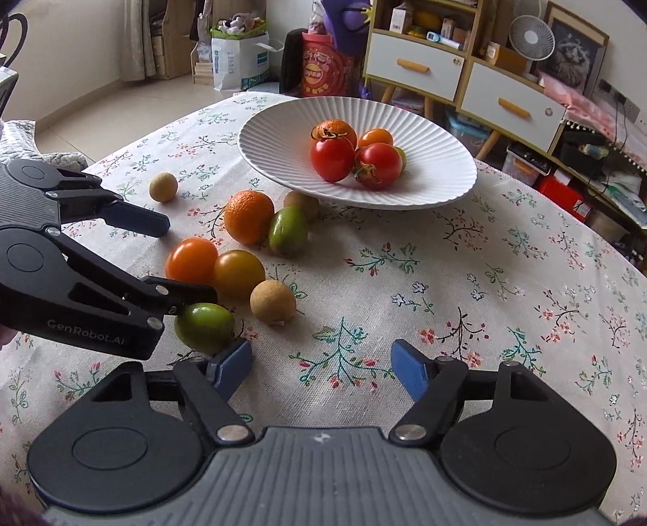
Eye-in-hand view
1. Along the viewing direction, how far away is pixel (567, 221)? Measure in m. Just the number.
0.267
2. What depth would a depth sensor at the camera report for pixel (117, 203)? Measure in m. Just the number.
0.157
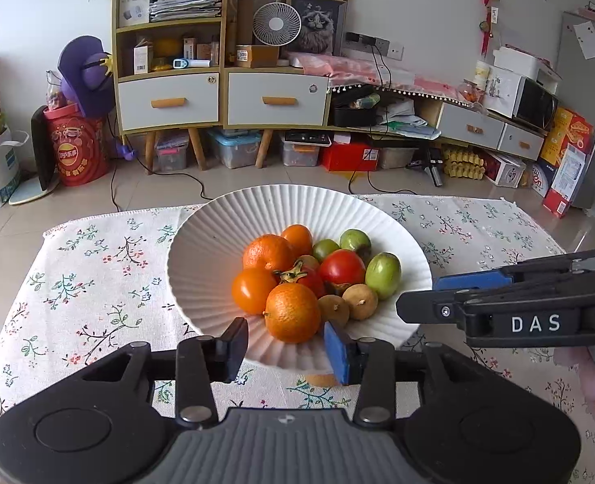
3. Along the viewing direction, how far away is pixel (89, 287)? Measure in m. Just the number.
0.227
4. What depth would a depth sensor at the camera report for pixel (70, 240)? Measure in m. Just the number.
0.270
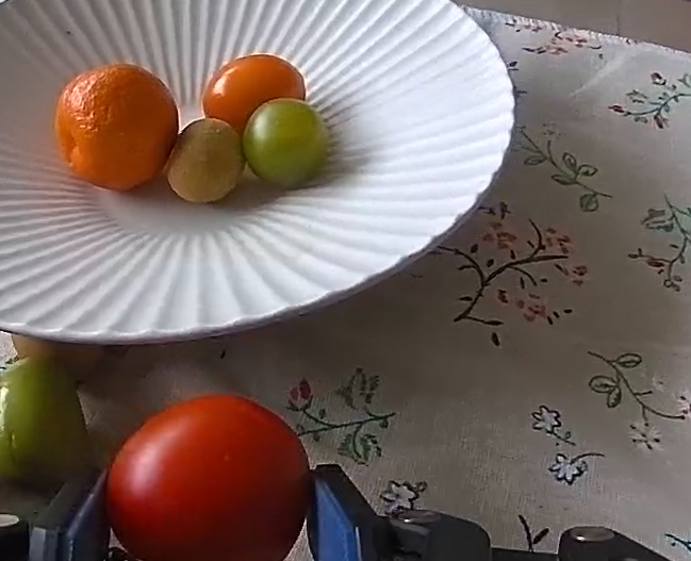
5. Along the viewing direction, how far away is pixel (465, 352)? Measure in m. Just the number.
0.219
6. What depth would a depth sensor at the camera report for pixel (21, 29)? Measure in m. Just the number.
0.279
